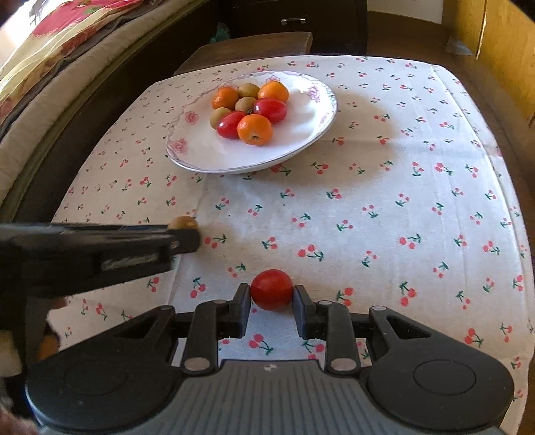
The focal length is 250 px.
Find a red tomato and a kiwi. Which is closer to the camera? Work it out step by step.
Red tomato: pixel (272, 289), depth ≈ 13.5 cm
Kiwi: pixel (183, 222), depth ≈ 19.6 cm
Comparison: 13.5 < 19.6
Closer: red tomato
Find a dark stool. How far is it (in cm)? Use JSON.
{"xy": [247, 47], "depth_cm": 41.0}
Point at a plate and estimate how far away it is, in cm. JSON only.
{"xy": [207, 157], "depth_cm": 24.6}
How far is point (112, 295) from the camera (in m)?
0.201
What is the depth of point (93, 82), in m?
0.334
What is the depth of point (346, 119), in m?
0.248
